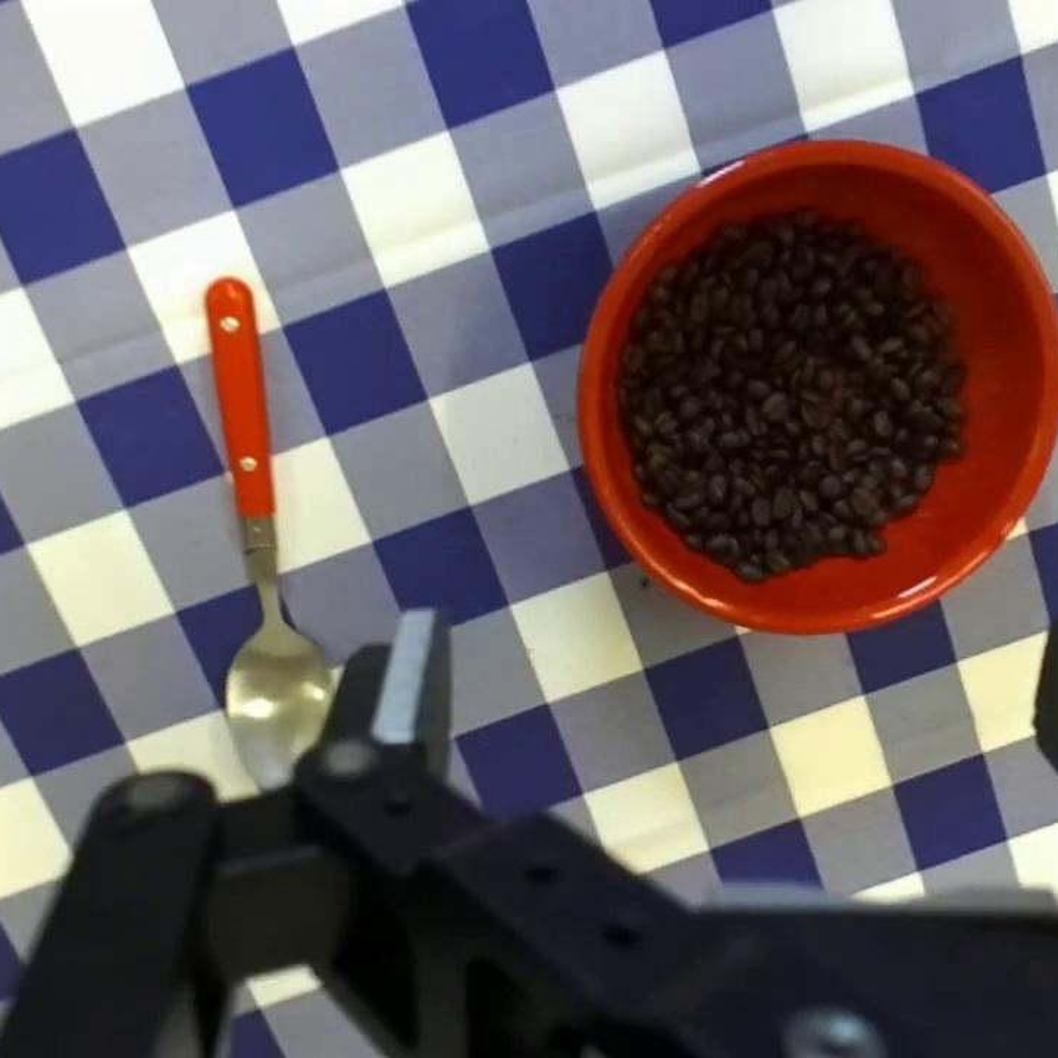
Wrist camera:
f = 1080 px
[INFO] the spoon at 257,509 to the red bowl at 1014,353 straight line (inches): 11
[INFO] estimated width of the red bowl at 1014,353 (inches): 6
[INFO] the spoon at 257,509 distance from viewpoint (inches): 16
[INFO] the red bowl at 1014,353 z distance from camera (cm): 37
